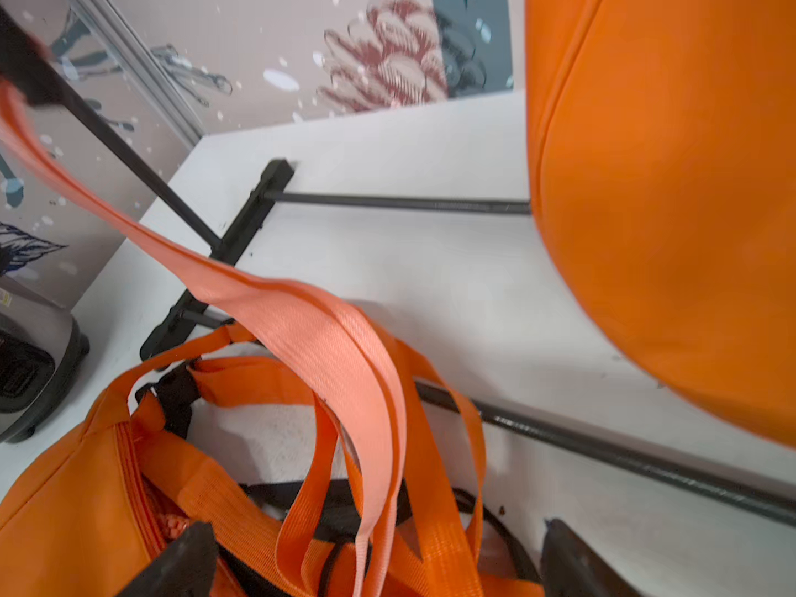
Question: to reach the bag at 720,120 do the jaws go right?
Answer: yes

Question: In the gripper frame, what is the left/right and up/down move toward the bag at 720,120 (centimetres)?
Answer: right by 11.0cm and up by 9.0cm

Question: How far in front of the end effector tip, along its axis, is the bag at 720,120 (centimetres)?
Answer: roughly 7.3cm

